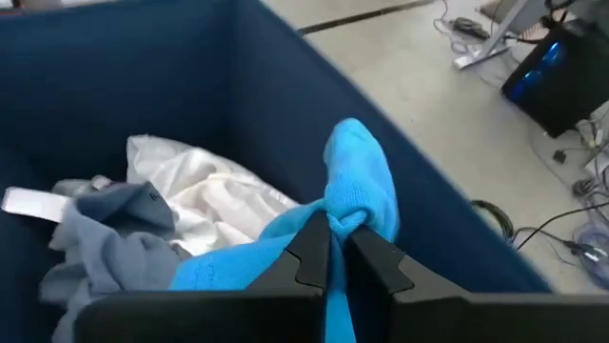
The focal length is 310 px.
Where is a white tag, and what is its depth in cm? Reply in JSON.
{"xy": [30, 203], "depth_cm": 25.0}
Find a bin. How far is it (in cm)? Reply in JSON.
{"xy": [193, 71], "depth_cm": 33.0}
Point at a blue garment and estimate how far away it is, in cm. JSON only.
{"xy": [358, 201], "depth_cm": 9.9}
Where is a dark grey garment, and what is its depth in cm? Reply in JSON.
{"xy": [127, 223], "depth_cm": 27.1}
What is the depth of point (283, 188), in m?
0.36
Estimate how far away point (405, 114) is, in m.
1.73
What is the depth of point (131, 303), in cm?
3.4
